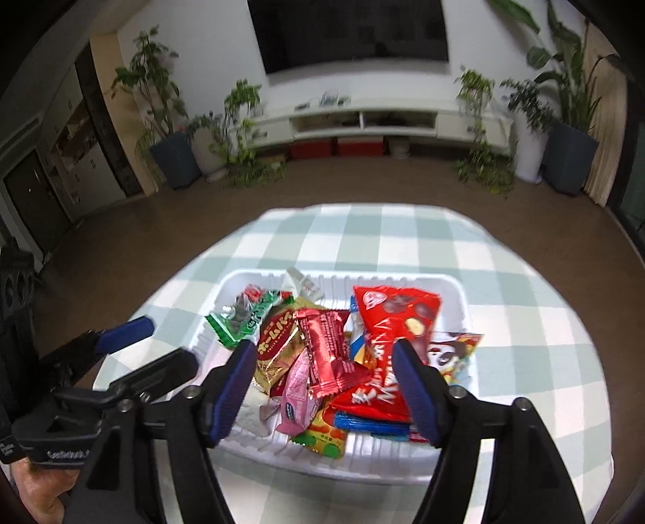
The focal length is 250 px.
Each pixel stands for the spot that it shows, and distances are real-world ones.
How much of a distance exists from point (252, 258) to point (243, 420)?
0.765ft

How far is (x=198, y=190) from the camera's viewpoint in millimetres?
1821

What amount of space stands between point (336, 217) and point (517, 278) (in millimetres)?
287

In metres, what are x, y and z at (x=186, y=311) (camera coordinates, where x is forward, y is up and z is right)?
(0.297, -0.043, -0.186)

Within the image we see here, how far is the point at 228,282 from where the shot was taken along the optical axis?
291 mm

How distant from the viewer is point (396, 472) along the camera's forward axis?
133 mm

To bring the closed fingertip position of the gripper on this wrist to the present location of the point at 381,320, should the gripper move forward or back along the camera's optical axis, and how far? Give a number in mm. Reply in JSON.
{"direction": "forward", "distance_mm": 42}

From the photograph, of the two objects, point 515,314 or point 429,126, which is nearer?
point 515,314

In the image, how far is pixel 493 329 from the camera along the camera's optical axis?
0.706ft

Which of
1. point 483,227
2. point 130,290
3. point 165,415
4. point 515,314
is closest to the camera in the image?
point 165,415

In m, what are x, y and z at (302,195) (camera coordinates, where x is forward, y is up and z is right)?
(1.396, 0.497, -0.127)

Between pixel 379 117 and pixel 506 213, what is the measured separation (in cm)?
106.5

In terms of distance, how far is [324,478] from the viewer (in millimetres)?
155

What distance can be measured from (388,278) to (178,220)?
1.77m

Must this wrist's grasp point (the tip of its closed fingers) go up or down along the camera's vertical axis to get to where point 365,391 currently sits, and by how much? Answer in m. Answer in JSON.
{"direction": "down", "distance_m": 0.035}

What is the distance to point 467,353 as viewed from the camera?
0.17 metres

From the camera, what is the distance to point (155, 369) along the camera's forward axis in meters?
0.09

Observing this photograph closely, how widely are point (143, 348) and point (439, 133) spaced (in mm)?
1724

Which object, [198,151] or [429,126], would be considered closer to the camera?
[429,126]

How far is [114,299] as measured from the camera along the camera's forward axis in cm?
113.8

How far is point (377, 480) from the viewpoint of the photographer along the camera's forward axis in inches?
5.04

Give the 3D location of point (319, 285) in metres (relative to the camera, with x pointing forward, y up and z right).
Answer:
(0.278, -0.007, -0.005)

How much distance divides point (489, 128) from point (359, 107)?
857 mm

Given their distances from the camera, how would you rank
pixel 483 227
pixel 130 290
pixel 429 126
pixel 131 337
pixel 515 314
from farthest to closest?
pixel 429 126 > pixel 130 290 > pixel 483 227 > pixel 515 314 > pixel 131 337

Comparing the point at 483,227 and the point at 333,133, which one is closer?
the point at 483,227

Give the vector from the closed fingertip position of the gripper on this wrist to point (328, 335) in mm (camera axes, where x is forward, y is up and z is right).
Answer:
(44, -3, 2)

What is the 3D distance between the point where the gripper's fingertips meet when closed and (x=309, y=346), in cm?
4.7
